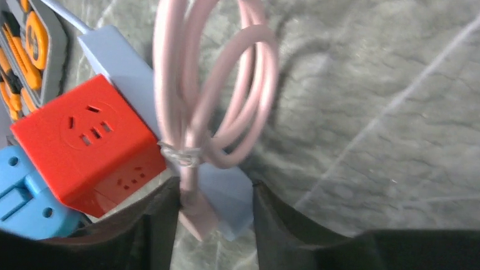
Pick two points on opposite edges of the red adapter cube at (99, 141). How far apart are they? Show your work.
Physical size ≈ 6.5 cm
Edges: (44, 179), (137, 116)
Size in the image = √((137 - 44)² + (179 - 116)²) = 112 px
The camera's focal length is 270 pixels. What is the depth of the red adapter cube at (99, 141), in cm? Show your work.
Depth = focal length · physical size / size in the image = 270 · 6.5 / 112 = 15.7 cm
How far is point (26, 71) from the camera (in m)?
0.374
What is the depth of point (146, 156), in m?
0.180
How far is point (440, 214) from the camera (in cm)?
12.0
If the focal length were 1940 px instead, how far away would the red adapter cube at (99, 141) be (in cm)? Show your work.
Depth = focal length · physical size / size in the image = 1940 · 6.5 / 112 = 112.6 cm
